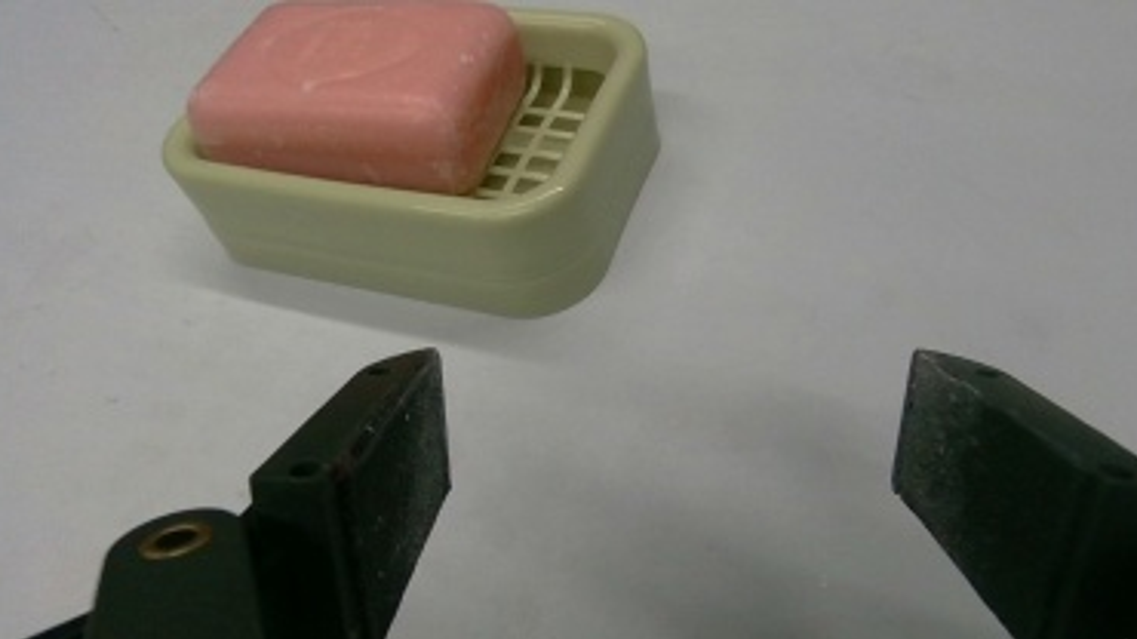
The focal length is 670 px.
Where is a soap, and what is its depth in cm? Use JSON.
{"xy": [354, 93], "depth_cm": 16.0}
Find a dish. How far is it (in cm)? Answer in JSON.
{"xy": [582, 201], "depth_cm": 15.5}
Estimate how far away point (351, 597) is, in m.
0.070
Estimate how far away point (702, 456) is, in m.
0.145
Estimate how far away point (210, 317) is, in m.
0.185
